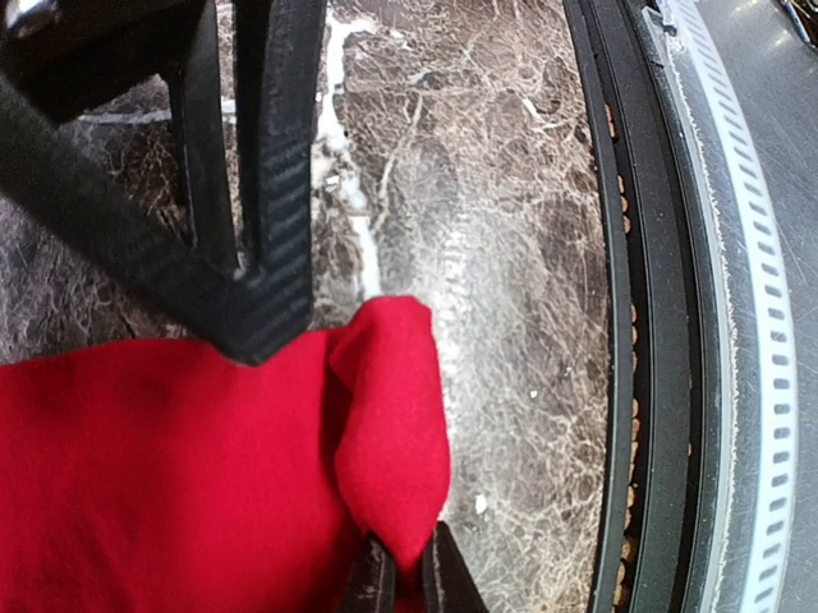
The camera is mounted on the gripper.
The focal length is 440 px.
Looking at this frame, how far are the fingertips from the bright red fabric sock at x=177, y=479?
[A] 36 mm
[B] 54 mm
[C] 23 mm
B

